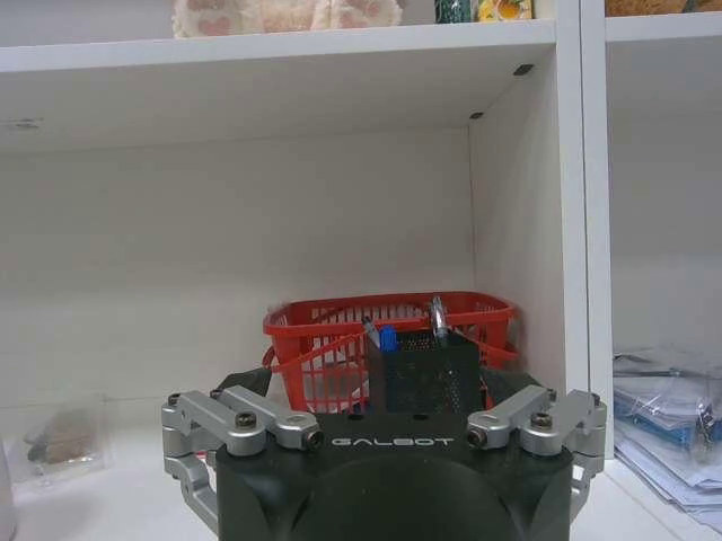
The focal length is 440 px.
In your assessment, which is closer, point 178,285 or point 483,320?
point 483,320

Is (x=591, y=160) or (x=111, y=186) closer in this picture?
(x=591, y=160)

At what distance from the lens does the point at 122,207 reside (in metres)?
0.556

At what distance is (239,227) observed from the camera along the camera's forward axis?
1.849 ft

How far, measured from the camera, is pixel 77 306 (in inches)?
22.20

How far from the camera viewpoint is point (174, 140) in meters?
0.533

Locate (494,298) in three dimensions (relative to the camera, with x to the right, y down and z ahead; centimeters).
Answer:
(15.3, 2.6, 48.2)

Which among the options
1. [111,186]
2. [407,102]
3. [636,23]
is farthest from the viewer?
[111,186]

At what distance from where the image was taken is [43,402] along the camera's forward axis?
0.569 meters

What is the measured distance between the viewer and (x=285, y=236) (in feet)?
1.859

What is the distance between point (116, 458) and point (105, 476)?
1.32 inches

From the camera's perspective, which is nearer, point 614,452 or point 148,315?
point 614,452

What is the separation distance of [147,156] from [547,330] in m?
0.502

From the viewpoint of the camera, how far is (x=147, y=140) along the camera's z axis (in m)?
0.525

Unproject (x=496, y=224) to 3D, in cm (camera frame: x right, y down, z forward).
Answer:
(15.6, -5.5, 48.5)

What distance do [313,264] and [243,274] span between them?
0.298ft

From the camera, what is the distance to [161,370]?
573 mm

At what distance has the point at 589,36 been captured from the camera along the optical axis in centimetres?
32.6

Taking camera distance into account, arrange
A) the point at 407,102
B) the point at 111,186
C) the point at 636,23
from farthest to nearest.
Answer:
the point at 111,186
the point at 407,102
the point at 636,23

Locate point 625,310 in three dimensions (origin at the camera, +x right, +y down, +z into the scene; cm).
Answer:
(36.7, 4.9, 59.2)

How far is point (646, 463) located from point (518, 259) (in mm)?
195

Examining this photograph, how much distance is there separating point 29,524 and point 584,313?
43.9 centimetres

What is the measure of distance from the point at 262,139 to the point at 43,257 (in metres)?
0.318
